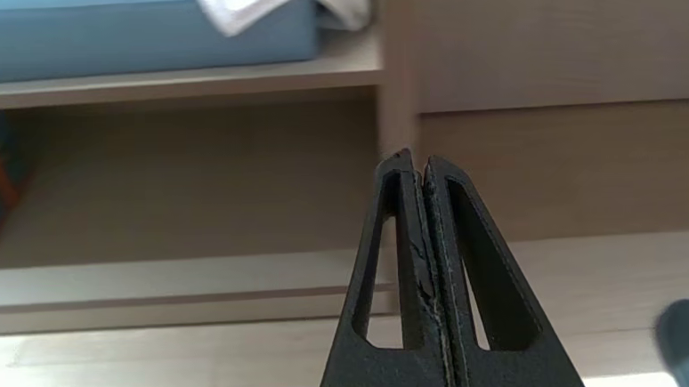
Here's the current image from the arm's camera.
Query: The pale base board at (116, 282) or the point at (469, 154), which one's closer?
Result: pale base board at (116, 282)
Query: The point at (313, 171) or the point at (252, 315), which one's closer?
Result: point at (252, 315)
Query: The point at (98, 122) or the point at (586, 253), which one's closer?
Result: point at (586, 253)
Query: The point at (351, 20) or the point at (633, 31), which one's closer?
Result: point at (351, 20)
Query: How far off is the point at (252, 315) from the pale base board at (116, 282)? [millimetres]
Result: 211
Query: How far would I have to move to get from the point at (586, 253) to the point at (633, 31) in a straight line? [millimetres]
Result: 497
